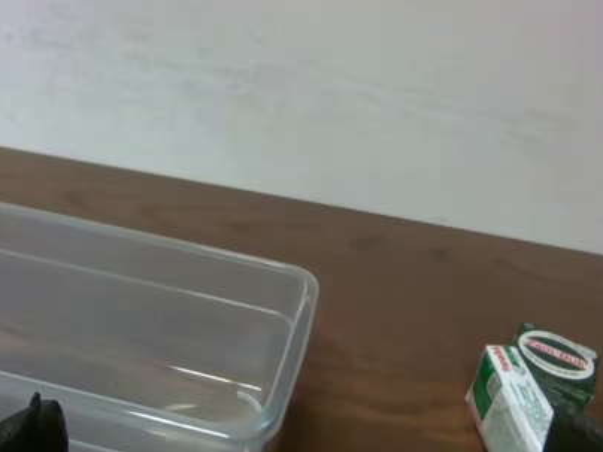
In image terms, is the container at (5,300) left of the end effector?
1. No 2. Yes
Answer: 2
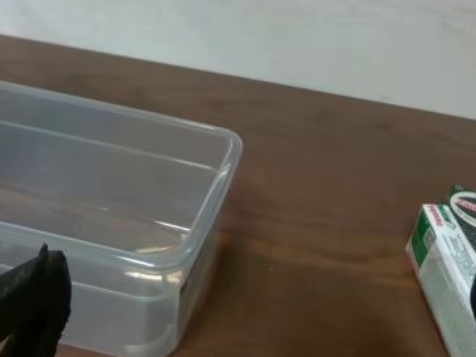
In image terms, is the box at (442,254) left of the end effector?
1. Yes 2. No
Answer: 2
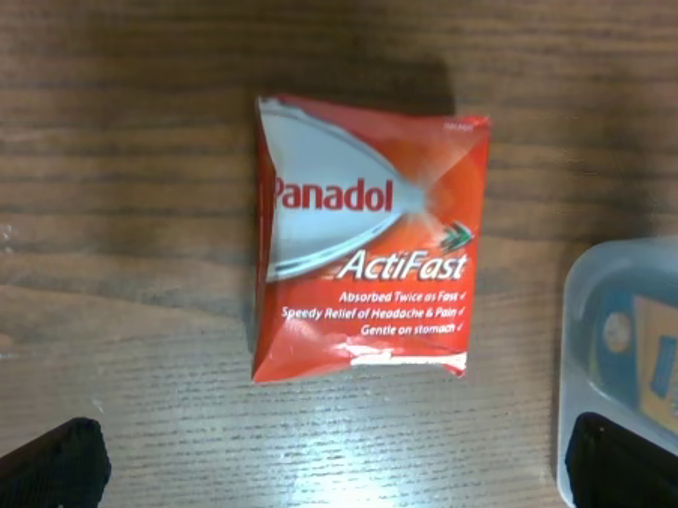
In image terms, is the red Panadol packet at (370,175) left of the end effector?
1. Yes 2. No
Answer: 2
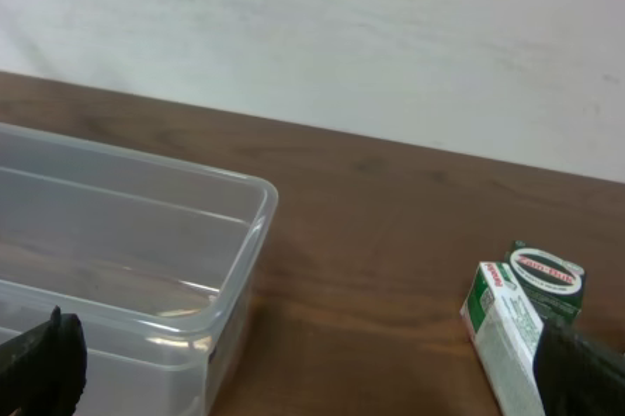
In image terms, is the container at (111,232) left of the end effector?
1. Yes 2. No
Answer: 1
